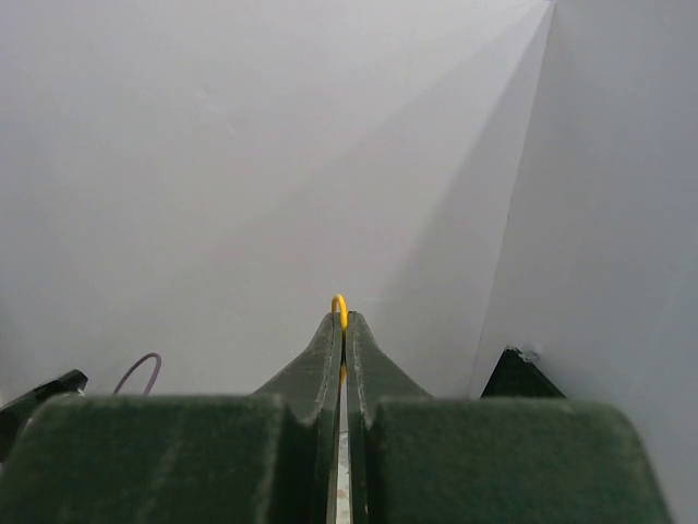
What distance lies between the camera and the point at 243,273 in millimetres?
822

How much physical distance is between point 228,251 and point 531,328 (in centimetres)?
66.7

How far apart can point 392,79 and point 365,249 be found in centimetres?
32.9

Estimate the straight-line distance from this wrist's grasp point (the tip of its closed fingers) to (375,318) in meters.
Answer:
0.82

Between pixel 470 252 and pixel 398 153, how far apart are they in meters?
0.30

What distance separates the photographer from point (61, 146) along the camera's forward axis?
64.3 centimetres

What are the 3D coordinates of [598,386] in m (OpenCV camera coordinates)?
(0.468, 0.226, 0.799)

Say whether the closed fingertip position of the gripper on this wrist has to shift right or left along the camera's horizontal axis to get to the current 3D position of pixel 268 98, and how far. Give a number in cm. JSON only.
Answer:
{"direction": "left", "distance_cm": 13.4}

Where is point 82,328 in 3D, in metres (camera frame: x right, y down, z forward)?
(-0.476, 0.109, 0.757)

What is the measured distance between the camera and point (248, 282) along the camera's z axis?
83.1 cm

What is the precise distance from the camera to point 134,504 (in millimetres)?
29

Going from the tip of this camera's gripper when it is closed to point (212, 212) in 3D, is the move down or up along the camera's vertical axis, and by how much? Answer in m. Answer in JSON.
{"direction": "up", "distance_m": 0.115}

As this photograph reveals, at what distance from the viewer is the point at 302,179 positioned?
0.79 metres

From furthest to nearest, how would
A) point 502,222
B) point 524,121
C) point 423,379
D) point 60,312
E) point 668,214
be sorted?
point 423,379 → point 502,222 → point 524,121 → point 60,312 → point 668,214

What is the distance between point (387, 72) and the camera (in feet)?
2.52

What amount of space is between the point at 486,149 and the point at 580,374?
49.2 cm

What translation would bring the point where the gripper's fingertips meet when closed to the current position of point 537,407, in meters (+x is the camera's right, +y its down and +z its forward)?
(0.016, -0.008, -0.115)

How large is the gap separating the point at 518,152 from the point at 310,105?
47.4 cm

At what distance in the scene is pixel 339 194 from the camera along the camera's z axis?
32.55 inches

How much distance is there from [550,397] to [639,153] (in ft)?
1.57

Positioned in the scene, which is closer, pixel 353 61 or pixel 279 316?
pixel 353 61

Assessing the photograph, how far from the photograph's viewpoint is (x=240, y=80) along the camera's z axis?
2.273 feet

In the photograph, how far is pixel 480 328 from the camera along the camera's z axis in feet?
3.59

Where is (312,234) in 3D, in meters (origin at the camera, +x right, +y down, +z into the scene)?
(-0.072, -0.064, 0.838)

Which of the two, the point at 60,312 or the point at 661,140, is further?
the point at 60,312

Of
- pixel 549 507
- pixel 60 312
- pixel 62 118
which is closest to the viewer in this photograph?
pixel 549 507

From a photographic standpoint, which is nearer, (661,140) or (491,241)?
(661,140)
